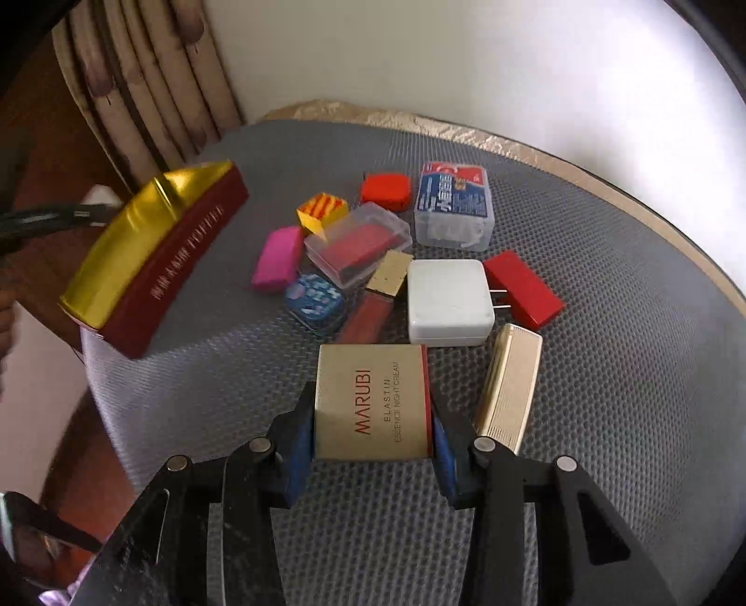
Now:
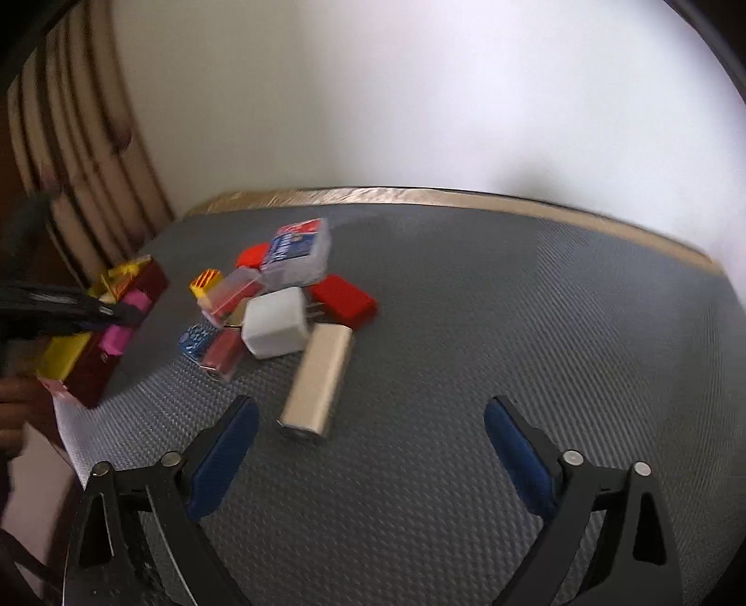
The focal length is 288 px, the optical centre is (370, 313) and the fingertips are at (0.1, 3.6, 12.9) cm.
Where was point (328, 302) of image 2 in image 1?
[509, 292]
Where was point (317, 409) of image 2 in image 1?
[517, 441]
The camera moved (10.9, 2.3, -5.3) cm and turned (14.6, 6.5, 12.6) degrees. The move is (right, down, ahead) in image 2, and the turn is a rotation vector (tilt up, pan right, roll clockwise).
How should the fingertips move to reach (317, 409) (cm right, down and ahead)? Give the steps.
Same point in image 1: (517, 441)
Lens distortion: too large to triangulate
Depth by eye ≈ 17.0 cm
Right of the camera ≈ -3.3 cm
Down from the camera ≈ 6.0 cm
Offset = (right, down, depth) - fingertips = (-3.3, 6.0, 17.0) - (0.1, 3.6, 12.9) = (-3.4, 2.4, 4.1) cm
Is that point where the fingertips would close? no
